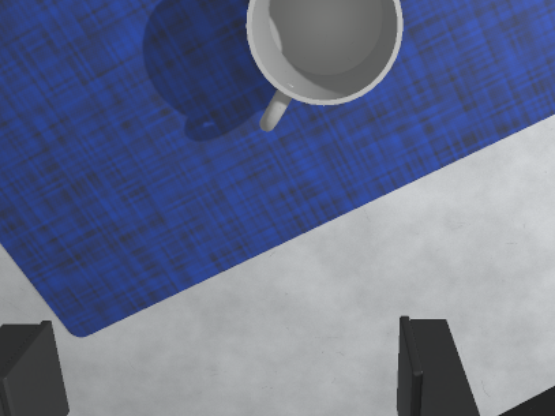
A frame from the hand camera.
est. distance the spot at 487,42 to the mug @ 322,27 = 4.8 inches
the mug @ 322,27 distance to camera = 15.9 inches
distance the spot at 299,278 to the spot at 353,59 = 7.6 inches
